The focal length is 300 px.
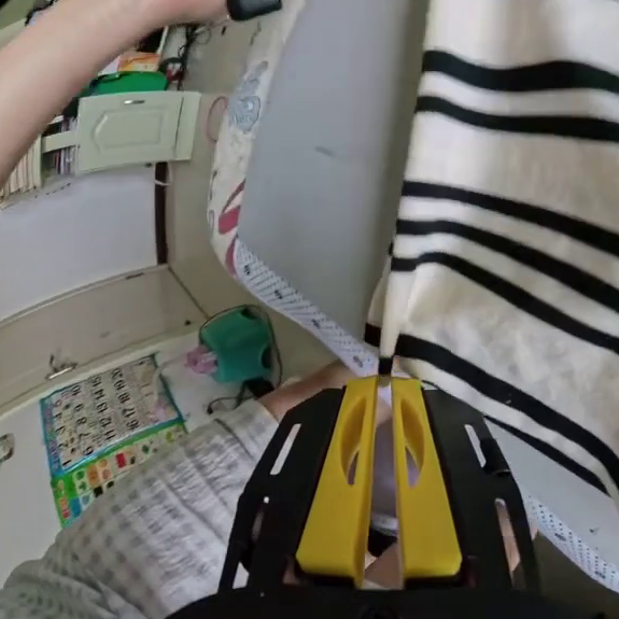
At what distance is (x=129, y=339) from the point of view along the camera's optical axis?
1.78m

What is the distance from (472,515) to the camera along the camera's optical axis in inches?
2.01

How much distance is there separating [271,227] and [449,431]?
239 mm

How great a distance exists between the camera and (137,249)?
7.826 ft

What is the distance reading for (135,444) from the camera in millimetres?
1160

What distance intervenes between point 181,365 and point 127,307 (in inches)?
34.43

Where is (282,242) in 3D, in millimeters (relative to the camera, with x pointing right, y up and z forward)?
(-24, 57, 267)

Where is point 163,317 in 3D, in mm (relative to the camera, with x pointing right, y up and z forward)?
(-995, -9, 2009)

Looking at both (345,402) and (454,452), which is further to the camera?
(345,402)

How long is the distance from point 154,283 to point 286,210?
241.0 centimetres

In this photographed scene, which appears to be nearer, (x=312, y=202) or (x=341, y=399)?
(x=341, y=399)

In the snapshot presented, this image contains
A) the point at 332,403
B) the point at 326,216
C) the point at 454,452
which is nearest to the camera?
the point at 454,452

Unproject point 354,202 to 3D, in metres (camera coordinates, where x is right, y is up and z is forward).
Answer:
(0.027, 0.072, 0.201)

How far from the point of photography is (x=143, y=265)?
2.48 meters

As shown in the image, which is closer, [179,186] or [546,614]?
[546,614]

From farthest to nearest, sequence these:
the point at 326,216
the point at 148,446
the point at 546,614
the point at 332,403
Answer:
the point at 148,446 > the point at 326,216 > the point at 332,403 > the point at 546,614

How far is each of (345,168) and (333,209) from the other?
30mm

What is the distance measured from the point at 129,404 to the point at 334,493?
1588 mm

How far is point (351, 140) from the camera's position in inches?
7.71

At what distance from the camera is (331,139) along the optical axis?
0.687 ft

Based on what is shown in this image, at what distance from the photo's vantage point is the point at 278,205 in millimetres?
265

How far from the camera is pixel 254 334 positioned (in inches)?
53.90
